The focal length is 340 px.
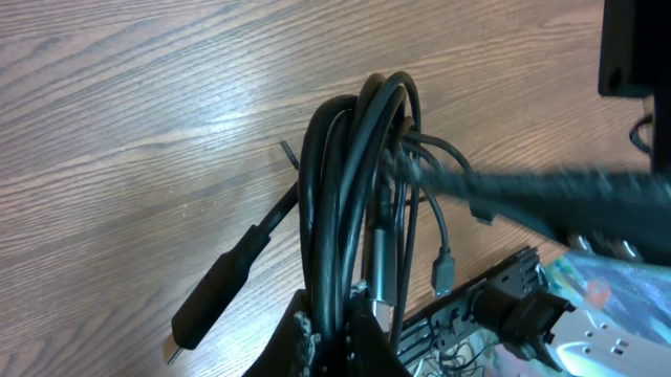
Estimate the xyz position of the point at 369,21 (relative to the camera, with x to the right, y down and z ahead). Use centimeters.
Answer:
(4.5, -23.1, 46.8)

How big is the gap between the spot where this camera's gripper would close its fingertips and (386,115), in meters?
0.059

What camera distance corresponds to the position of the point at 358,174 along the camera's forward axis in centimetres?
9.5

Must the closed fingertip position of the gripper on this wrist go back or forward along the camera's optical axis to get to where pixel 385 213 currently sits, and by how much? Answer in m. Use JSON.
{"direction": "forward", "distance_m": 0.039}

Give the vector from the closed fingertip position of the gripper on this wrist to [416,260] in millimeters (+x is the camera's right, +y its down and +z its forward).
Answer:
(124, 77, 431)

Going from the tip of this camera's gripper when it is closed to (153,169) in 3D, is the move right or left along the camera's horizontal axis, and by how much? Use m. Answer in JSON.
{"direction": "left", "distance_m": 0.205}

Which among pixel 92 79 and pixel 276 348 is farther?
pixel 92 79

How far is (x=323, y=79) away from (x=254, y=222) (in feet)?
0.679

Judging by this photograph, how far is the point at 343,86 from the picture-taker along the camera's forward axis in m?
0.460

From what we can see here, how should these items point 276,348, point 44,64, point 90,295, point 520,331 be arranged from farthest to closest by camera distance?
point 520,331, point 90,295, point 44,64, point 276,348

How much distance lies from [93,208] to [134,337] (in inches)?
6.05

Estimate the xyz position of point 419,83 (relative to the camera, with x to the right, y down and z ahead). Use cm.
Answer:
(12.3, -15.7, 50.6)

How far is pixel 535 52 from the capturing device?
592 mm

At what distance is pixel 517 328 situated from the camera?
42.4cm

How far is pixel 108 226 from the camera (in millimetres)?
367

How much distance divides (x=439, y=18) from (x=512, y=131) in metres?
0.228

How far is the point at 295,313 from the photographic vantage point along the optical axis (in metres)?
0.077

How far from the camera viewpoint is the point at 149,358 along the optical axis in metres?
0.393

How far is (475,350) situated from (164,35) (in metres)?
0.634

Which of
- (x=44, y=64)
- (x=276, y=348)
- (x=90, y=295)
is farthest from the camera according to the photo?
(x=90, y=295)

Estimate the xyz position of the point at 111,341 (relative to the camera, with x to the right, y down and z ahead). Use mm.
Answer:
(-252, 171, 377)

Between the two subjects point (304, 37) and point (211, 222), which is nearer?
point (211, 222)

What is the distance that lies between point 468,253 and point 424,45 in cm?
33.9

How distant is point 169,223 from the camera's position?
0.390 m

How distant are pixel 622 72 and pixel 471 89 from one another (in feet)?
1.471

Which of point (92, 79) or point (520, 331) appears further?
point (520, 331)

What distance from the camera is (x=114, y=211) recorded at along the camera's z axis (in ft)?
1.209
